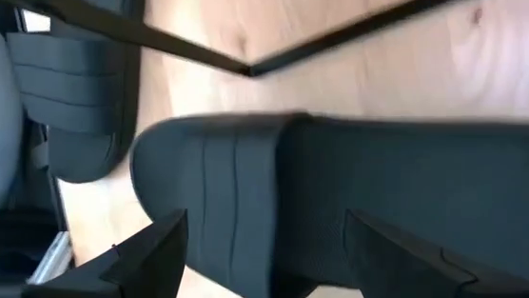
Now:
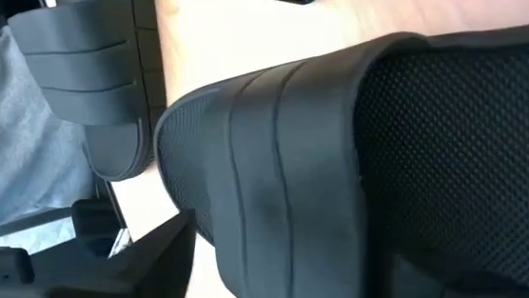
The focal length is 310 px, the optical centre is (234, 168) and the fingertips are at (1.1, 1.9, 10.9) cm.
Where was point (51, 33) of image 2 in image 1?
[55, 56]
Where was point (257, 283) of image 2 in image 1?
[209, 255]
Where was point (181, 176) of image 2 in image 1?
[149, 183]
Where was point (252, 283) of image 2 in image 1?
[206, 255]
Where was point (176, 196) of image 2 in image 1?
[144, 199]
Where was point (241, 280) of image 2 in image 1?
[197, 256]
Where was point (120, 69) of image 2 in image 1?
[108, 94]
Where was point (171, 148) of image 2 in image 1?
[145, 159]
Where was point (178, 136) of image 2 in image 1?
[154, 151]
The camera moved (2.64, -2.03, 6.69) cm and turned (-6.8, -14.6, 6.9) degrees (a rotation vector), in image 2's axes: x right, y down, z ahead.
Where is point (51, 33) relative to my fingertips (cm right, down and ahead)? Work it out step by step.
Same point in image 1: (55, 56)
Lens distortion: small
Corrected for the turn = (55, 56) rotated by (6.8, 14.6, -6.9) degrees = (130, 44)
Shift in x = 130 - 51 = 79 px
Pixels from centre = 130 - 234 = -104 px
Depth = (focal length * move right - pixels from centre * move ahead) / shift = (310 * 2.64 - (-104) * 6.69) / 79 = (818.4 - (-695.76)) / 79 = 1514.16 / 79 = 19.2 cm
Right of the camera ≈ -11.5 cm
Down from the camera ≈ -8.4 cm
Offset = (right, down, depth) - fingertips = (-11.5, -8.4, 19.2) - (1.1, 1.9, 10.9) = (-12.6, -10.3, 8.3) cm
Would closing now pinch that exact spot? no
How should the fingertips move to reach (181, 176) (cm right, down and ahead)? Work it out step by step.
Same point in image 1: (149, 183)
Lens distortion: small
Corrected for the turn = (149, 183) rotated by (6.8, 14.6, -6.9) degrees = (230, 151)
Shift in x = 230 - 181 = 49 px
Pixels from centre = 230 - 234 = -4 px
Depth = (focal length * move right - pixels from centre * move ahead) / shift = (310 * 2.64 - (-4) * 6.69) / 49 = (818.4 - (-26.76)) / 49 = 845.16 / 49 = 17.2 cm
Right of the camera = (x - centre x) * depth / focal length = (181 - 234) * 17.2 / 310 = -2.9 cm
Down from the camera = (y - centre y) * depth / focal length = (176 - 168) * 17.2 / 310 = 0.4 cm
Offset = (right, down, depth) - fingertips = (-2.9, 0.4, 17.2) - (1.1, 1.9, 10.9) = (-4.0, -1.5, 6.3) cm
Would closing now pinch that exact spot? no
